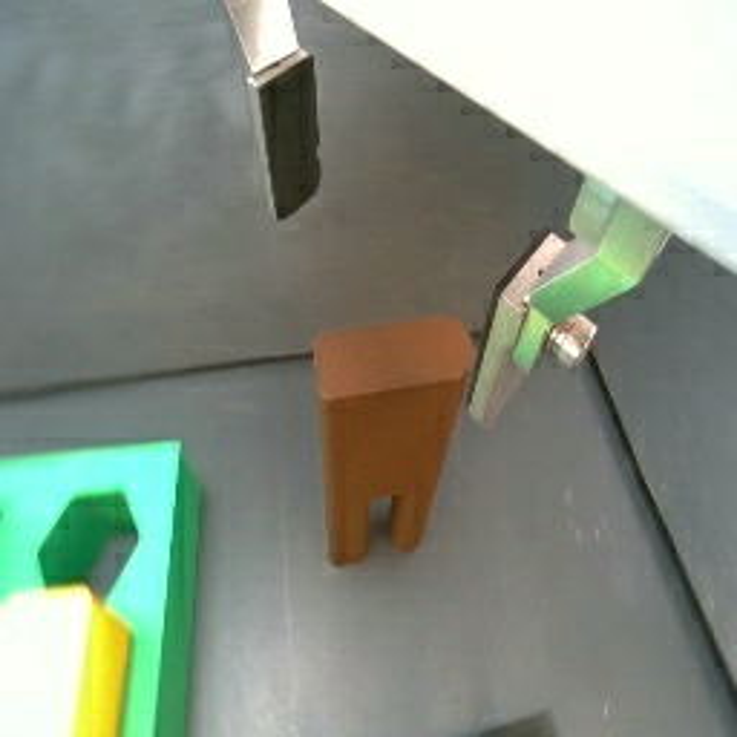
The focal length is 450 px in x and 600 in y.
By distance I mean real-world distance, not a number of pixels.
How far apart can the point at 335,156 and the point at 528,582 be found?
0.256 m

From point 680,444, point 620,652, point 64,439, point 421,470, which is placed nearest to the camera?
point 421,470

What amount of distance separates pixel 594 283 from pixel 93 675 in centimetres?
20.8

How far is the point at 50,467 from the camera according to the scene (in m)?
0.259

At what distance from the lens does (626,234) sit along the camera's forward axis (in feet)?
0.240

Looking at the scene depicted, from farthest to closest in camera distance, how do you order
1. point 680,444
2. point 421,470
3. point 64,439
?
point 64,439 > point 680,444 > point 421,470

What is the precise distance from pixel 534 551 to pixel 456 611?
0.062 m

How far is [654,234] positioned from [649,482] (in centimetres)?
29.1

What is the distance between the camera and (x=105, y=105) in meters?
0.306

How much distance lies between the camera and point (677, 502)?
291 millimetres

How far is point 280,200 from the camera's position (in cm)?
15.8

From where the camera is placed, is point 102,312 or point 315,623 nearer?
point 315,623

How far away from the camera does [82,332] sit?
0.330 m

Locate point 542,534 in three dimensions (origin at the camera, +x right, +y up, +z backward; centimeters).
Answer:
(12.2, -8.3, -29.9)

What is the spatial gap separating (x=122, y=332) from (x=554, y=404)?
1.080 feet

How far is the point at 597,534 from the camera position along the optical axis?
30.0cm

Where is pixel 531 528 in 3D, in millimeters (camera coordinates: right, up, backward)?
(115, -81, -300)

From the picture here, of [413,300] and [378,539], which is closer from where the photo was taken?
[378,539]

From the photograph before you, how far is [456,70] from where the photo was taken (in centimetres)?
7.1

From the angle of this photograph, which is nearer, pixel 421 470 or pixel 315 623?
pixel 421 470

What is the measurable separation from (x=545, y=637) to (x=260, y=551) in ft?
0.595

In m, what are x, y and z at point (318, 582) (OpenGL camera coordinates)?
(-0.026, -0.101, -0.282)

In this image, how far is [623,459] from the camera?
1.066ft
